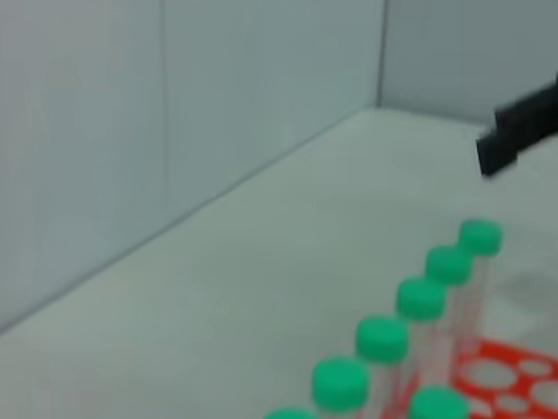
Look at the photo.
> Let me know the depth of the spot at column 538, row 153.
Options: 91 cm | 149 cm | 34 cm | 56 cm
91 cm
> how far away is the spot at column 219, row 222 from the camera in this shot
Options: 73 cm | 139 cm | 39 cm
73 cm
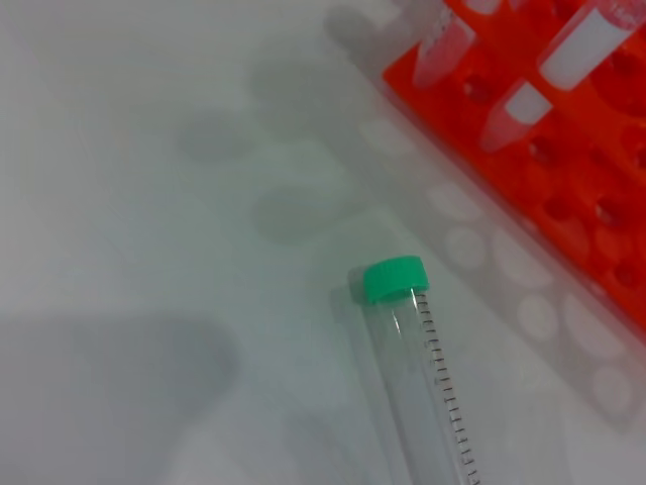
> Let me know the depth of the spot at column 45, row 101.
Options: 20 cm | 29 cm | 14 cm
20 cm
> how far away is the spot at column 510, row 381 from the camera in this shot
Options: 10 cm | 5 cm | 2 cm | 21 cm
21 cm
